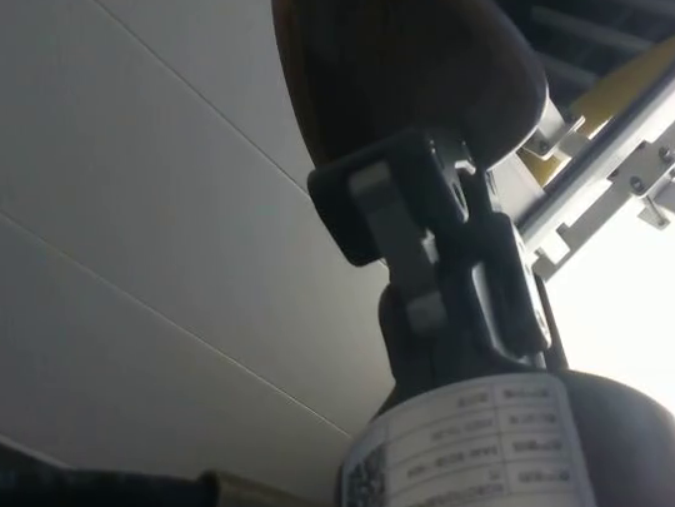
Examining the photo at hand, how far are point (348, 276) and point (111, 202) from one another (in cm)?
49.4

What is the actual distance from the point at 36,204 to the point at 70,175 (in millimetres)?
68

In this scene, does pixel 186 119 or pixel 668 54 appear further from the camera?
pixel 668 54

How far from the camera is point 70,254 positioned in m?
1.232

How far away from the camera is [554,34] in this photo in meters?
2.549

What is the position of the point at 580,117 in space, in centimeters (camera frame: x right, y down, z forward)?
(65.9, -37.0, 205.7)

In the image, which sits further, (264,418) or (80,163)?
(264,418)

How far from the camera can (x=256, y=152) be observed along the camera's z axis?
4.020 ft

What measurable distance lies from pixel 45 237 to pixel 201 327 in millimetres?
365

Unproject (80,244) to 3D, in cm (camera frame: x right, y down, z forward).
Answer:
(-40.9, -1.4, 123.0)

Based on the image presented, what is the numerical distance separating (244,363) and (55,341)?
1.258 ft

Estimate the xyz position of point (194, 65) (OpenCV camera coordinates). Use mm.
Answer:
(-199, -262, 1074)

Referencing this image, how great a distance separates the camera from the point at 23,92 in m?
1.034

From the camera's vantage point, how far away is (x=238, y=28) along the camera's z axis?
41.68 inches

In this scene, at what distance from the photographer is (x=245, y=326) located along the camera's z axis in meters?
1.498

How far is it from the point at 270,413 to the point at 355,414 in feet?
0.734

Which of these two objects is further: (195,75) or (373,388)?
(373,388)

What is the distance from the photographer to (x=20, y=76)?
3.347ft

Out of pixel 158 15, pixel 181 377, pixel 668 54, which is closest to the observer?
pixel 158 15

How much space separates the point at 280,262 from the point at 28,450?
0.608m

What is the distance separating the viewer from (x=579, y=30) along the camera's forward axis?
7.942 ft

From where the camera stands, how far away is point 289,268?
143.0cm

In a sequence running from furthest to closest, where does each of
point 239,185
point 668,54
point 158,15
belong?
point 668,54, point 239,185, point 158,15
